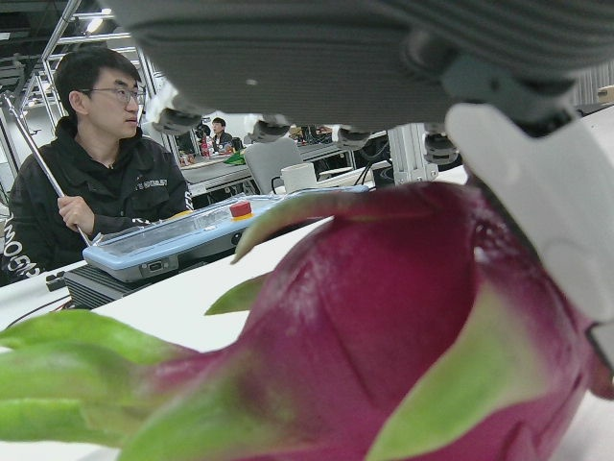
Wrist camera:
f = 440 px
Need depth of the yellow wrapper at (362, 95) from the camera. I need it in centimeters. I don't see any yellow wrapper in this image.
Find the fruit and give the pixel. (384, 327)
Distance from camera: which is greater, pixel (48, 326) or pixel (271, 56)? Pixel (48, 326).
